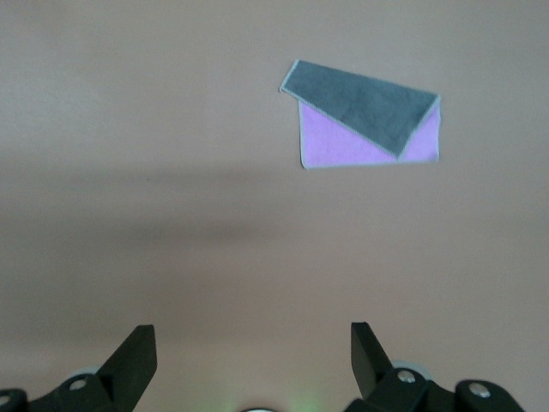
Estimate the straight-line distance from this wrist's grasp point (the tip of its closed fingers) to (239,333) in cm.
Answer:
52.9

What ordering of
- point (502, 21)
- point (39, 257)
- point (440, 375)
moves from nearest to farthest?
point (502, 21) → point (39, 257) → point (440, 375)

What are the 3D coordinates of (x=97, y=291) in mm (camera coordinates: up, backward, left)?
(-162, -637, 347)

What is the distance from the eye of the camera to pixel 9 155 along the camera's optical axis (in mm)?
579

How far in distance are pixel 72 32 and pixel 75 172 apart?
0.755 feet

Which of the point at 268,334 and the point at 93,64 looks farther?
the point at 268,334

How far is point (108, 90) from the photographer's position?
0.552 metres

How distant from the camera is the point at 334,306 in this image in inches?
25.08

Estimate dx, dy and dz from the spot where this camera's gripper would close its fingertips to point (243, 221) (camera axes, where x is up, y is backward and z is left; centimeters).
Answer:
(3.5, -43.7, 4.9)

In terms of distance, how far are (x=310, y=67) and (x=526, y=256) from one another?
1.708 feet

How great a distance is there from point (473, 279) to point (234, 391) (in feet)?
1.720

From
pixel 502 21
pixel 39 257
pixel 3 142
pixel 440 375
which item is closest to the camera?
pixel 502 21

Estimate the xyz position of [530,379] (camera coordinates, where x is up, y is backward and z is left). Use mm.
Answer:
(-349, -667, -514)

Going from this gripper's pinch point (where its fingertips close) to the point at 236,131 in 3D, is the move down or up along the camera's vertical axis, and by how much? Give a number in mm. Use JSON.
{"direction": "up", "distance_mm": 188}

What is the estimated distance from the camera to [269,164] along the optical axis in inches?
22.70

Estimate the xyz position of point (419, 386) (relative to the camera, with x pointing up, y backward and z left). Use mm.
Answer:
(-54, -99, -43)

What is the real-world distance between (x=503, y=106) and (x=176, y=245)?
616 millimetres

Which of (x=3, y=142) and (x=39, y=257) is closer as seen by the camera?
(x=3, y=142)

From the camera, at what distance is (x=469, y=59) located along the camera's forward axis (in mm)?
533

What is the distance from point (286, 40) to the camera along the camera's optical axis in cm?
53.0

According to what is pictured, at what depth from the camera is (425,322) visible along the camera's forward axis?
0.642 meters

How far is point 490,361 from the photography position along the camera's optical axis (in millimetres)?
660

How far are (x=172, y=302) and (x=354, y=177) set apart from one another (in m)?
0.416

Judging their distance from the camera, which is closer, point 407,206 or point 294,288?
point 407,206

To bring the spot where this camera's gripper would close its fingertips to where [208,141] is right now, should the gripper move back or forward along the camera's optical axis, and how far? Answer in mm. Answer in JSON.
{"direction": "forward", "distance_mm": 405}

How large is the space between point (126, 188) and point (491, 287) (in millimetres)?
700

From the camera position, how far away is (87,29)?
0.531 meters
